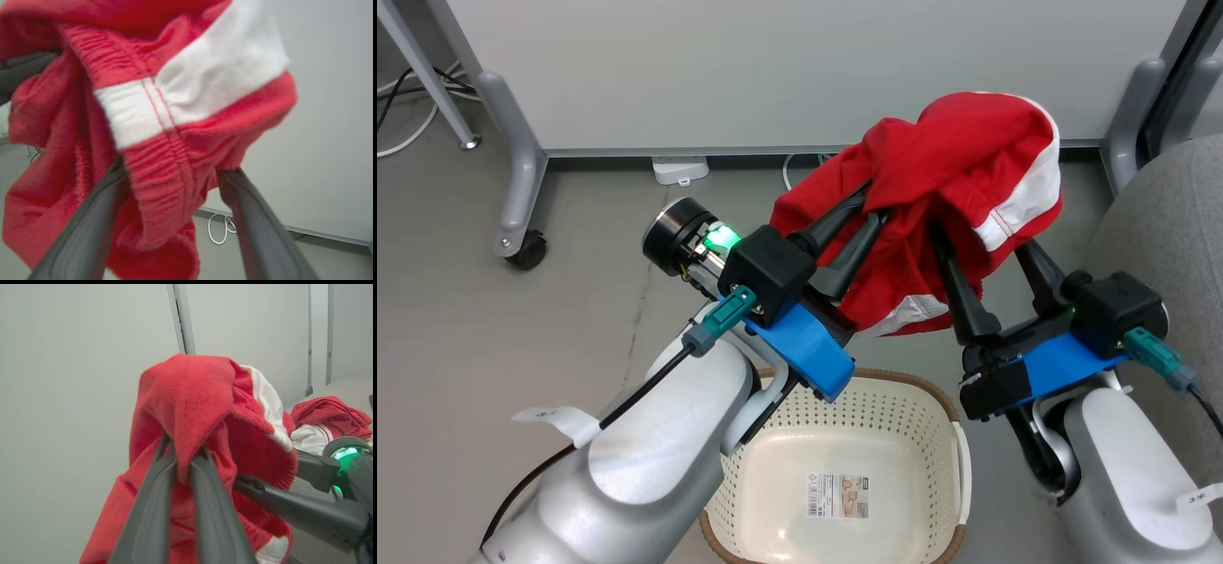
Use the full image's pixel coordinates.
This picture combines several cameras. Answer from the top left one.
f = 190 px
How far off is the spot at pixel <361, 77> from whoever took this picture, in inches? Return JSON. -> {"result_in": 17.9}
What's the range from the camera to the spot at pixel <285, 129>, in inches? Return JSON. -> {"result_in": 22.3}
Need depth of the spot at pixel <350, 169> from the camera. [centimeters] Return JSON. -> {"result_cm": 53.9}
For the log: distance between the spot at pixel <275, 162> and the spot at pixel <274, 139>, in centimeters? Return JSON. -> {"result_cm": 7.9}
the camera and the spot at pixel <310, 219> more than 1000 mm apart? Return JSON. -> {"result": false}
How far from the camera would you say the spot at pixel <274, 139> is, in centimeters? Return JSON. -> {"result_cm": 59.0}
